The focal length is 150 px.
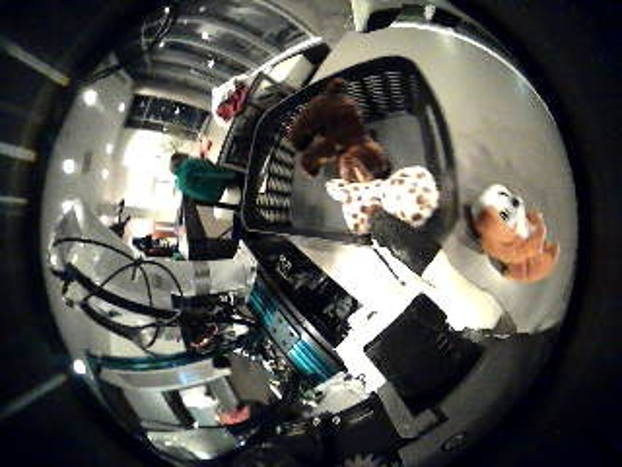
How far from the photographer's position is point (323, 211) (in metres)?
0.343

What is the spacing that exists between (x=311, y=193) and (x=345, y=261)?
0.187 m

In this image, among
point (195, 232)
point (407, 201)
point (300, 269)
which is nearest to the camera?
point (407, 201)

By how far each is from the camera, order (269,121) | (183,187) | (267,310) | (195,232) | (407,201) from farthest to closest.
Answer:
(183,187)
(195,232)
(267,310)
(269,121)
(407,201)

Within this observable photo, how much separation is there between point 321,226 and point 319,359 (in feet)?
1.034

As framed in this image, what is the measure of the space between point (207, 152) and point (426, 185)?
85.11 inches

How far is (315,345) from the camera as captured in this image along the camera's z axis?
27.0 centimetres

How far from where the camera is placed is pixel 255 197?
33.7cm

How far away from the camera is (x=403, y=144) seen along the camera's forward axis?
228 mm

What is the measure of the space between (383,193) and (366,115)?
0.740ft

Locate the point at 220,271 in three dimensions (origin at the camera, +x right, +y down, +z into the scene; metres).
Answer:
(-0.252, 0.117, 0.368)

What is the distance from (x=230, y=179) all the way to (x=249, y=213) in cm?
190.5

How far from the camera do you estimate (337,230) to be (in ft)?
1.043

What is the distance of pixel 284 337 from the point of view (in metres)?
0.323

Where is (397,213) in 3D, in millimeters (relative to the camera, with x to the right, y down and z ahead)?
(119, -23, 178)

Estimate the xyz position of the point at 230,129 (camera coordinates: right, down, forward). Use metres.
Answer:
(-0.673, -0.861, 0.992)

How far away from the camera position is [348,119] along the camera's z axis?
0.633 feet

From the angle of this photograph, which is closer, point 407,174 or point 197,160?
point 407,174

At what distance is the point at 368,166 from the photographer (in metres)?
0.210

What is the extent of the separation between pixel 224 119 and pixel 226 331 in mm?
1630

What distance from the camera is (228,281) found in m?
0.378

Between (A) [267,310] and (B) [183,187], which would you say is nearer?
(A) [267,310]

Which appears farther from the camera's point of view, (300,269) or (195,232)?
(195,232)
